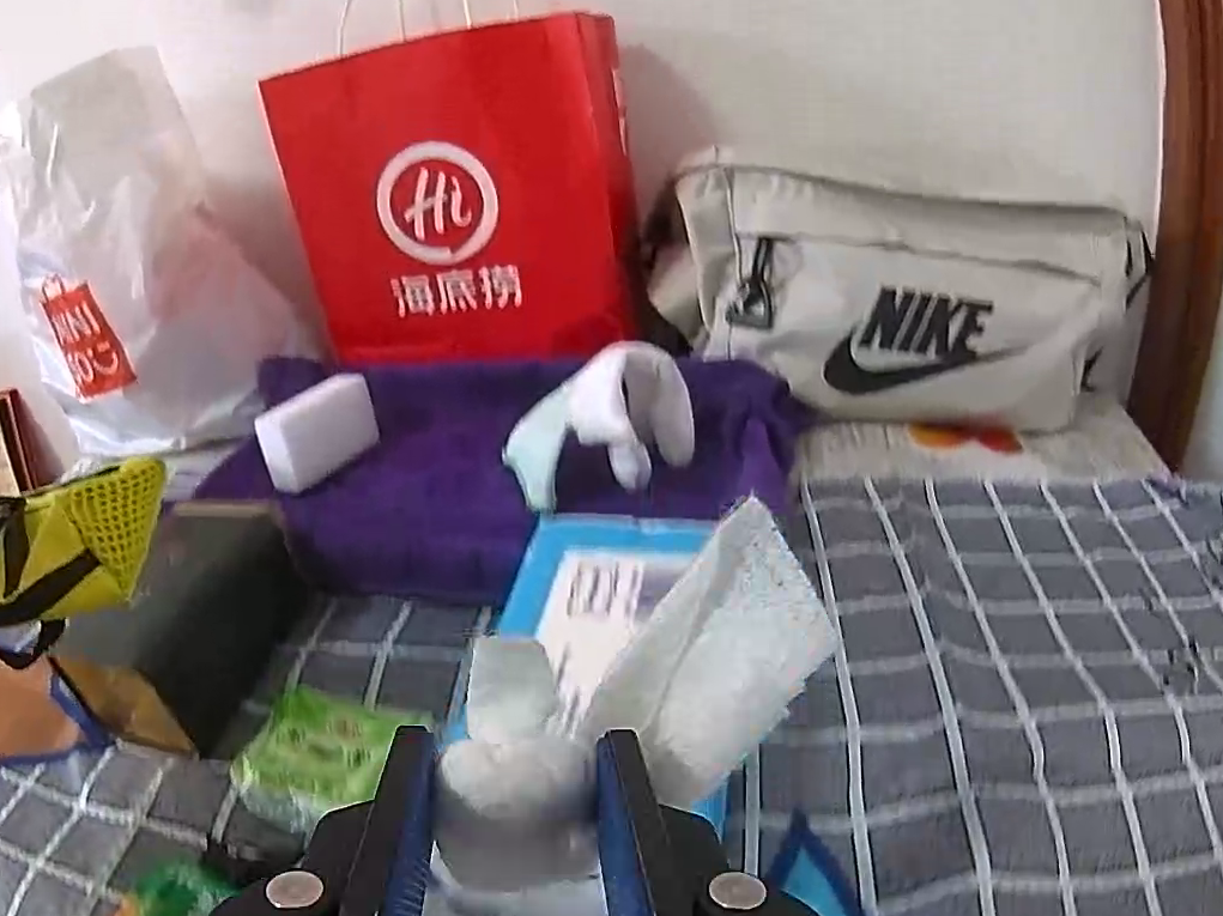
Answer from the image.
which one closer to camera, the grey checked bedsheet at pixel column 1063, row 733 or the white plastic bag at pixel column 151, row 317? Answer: grey checked bedsheet
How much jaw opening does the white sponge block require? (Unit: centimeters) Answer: 5.7
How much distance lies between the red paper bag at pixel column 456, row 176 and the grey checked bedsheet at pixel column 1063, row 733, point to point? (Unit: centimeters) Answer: 46.8
